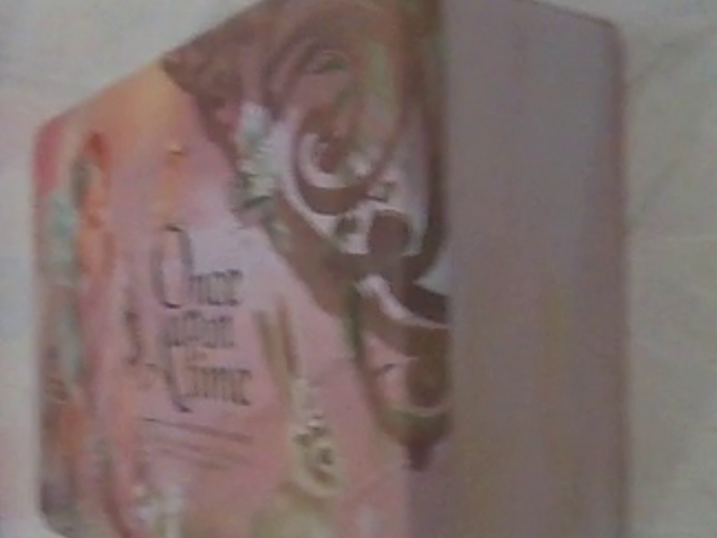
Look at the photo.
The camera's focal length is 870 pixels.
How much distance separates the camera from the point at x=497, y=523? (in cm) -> Approx. 20.9 centimetres
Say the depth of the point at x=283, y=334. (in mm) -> Approx. 227 millimetres
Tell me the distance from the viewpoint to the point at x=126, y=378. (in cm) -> Approx. 30.6 centimetres
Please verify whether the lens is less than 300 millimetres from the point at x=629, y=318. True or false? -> True
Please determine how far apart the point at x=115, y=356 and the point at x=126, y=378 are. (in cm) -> Approx. 1.1 centimetres
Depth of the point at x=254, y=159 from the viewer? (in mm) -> Approx. 240 millimetres
